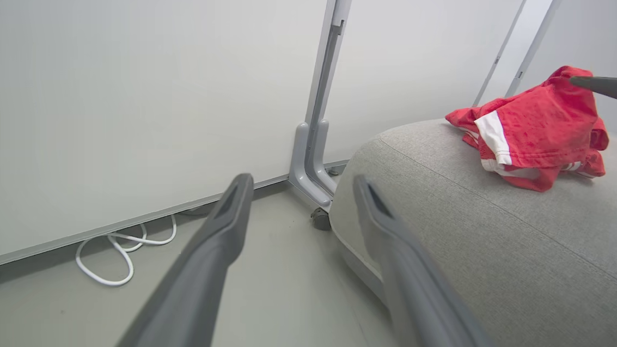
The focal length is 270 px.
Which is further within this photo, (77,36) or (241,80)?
(241,80)

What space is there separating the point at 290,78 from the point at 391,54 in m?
0.378

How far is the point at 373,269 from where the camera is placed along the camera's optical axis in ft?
1.618

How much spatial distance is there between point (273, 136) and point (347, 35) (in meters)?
0.322

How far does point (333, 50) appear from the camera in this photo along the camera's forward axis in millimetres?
662

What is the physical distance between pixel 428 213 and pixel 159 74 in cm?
49.2

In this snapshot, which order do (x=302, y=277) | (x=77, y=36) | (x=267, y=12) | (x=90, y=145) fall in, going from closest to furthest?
(x=77, y=36) → (x=90, y=145) → (x=267, y=12) → (x=302, y=277)

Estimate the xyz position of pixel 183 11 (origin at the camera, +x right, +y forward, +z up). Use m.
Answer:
(-0.204, 0.419, 0.266)

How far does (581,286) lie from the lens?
0.893 feet

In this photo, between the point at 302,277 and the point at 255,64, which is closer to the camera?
the point at 255,64

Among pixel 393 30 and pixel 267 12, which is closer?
pixel 267 12

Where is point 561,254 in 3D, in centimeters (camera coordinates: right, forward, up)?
(28.6, 28.9, -9.2)

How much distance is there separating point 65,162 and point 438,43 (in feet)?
3.629

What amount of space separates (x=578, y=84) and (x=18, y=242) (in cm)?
89.6

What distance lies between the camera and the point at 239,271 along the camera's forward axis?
0.592 m

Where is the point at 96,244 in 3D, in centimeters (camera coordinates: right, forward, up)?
(-46.5, 57.7, -15.7)

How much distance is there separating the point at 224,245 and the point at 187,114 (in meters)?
0.502

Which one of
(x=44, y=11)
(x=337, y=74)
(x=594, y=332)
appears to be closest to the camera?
(x=594, y=332)

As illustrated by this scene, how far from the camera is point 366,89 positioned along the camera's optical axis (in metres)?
0.824

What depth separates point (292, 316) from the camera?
52.8 cm

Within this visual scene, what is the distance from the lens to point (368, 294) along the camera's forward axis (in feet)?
1.960

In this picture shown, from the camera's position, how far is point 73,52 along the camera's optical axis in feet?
1.182

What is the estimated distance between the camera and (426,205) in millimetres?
394
